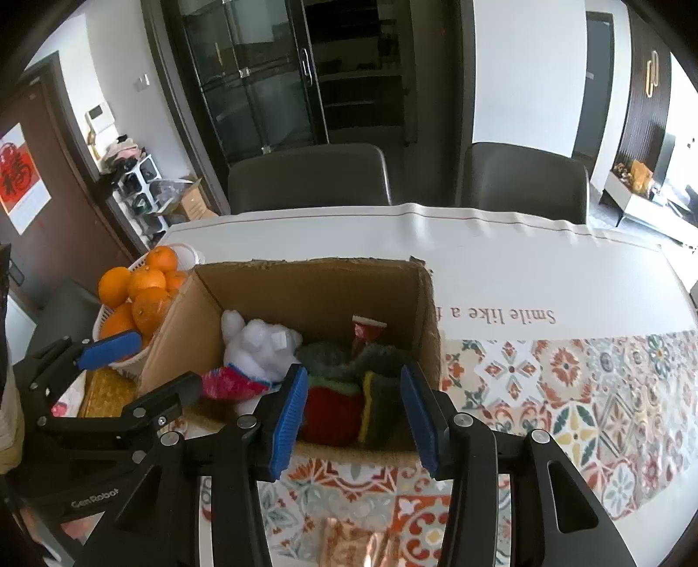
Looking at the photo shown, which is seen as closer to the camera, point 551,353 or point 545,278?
point 551,353

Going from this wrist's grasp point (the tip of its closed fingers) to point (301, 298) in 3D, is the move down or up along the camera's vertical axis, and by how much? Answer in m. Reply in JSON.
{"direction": "up", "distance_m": 0.038}

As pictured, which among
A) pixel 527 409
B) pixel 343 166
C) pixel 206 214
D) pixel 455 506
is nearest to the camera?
pixel 455 506

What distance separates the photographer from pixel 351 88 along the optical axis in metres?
2.299

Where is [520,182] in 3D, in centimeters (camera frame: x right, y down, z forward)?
(38.1, -26.9, 48.2)

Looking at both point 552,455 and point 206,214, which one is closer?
point 552,455

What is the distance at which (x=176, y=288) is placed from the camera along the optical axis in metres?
0.370

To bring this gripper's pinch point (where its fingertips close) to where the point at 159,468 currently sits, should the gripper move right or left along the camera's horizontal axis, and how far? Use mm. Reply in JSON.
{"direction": "left", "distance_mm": 60}

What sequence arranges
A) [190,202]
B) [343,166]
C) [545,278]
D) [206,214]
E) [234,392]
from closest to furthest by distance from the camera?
1. [234,392]
2. [545,278]
3. [343,166]
4. [190,202]
5. [206,214]

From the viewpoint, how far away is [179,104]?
95.8 cm

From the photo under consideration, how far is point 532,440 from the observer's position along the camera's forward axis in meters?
0.064

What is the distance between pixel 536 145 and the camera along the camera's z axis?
0.943 metres

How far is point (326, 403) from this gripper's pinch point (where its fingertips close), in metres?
0.126

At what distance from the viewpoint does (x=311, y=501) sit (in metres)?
0.228

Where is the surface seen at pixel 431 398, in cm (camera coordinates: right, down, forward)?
(3.0, 3.7, 9.5)

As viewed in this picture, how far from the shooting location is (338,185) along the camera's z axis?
1.691 ft

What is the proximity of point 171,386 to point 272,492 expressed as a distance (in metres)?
0.212

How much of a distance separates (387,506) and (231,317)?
27.1 cm

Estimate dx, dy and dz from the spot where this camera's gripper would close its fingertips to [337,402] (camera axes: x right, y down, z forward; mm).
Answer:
(-15, 58, 106)

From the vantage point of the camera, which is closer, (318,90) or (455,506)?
(455,506)

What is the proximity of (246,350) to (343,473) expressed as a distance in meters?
0.167

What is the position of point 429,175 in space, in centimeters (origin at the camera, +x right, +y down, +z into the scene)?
(45.3, -74.2, 143.8)

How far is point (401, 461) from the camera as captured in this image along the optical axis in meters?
0.126

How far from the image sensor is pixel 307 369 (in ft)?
0.855

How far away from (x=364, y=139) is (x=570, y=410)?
2.801 meters

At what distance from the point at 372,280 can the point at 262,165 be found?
0.456 metres

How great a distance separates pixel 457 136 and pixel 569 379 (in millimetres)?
1270
